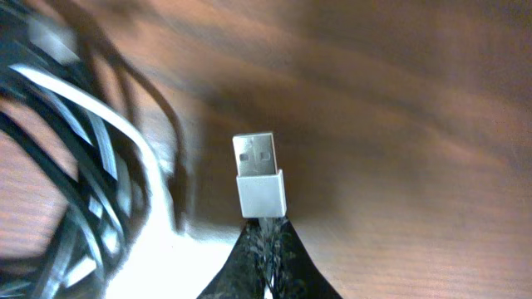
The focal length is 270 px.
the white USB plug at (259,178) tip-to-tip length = 3 cm.
